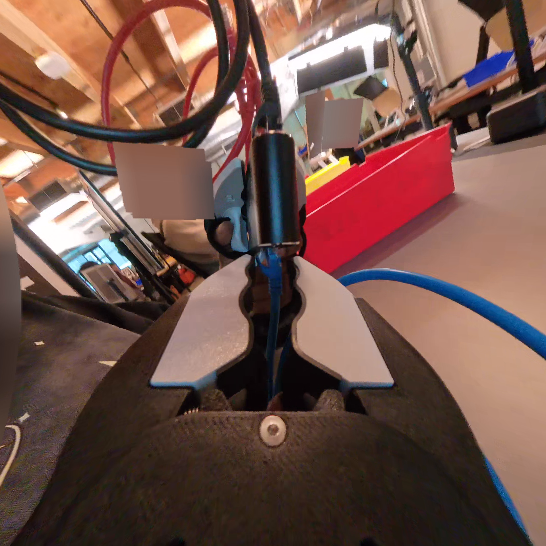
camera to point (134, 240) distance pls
70.0 cm.
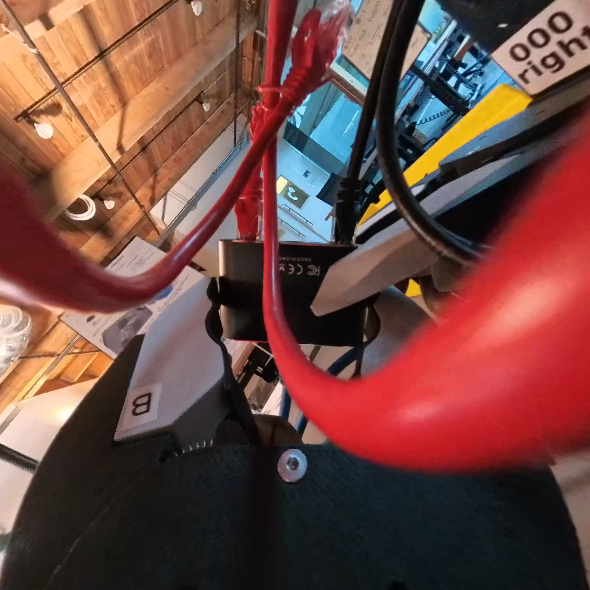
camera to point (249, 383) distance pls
469.4 cm.
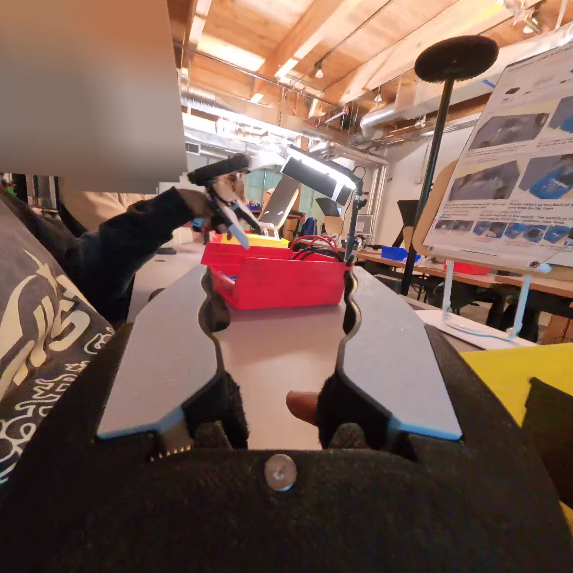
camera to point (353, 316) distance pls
9.6 cm.
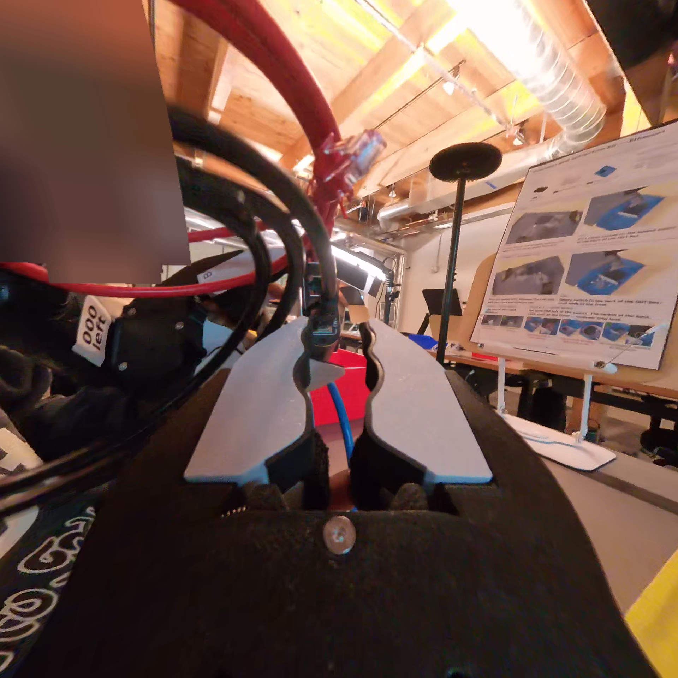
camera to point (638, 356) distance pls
41.6 cm.
